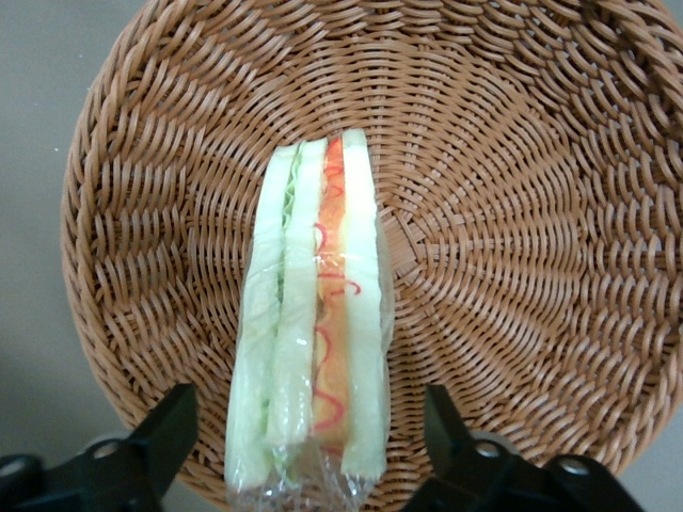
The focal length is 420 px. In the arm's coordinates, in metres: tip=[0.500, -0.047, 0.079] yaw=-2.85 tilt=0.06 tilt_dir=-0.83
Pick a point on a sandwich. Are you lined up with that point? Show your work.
Sandwich: pixel (316, 342)
Going straight down, the gripper lands at: (313, 393)
Error right in the image ≈ 0.004 m
Error up in the image ≈ 0.029 m
Image right, in the arm's axes = (cos(yaw), sin(yaw)) = (cos(-2.85), sin(-2.85)) = (-0.958, -0.287)
Image up, in the arm's axes = (-sin(yaw), cos(yaw)) = (0.287, -0.958)
Move = error right * image right + error up * image up = 0.004 * (-0.958, -0.287) + 0.029 * (0.287, -0.958) = (0.004, -0.029) m
New position = tip + move = (0.500, -0.047) + (0.004, -0.029) = (0.504, -0.076) m
Distance to move = sqrt(0.004^2 + (-0.029)^2) = 0.029 m
Lined up (within 0.02 m)? 0.029 >= 0.02, so no
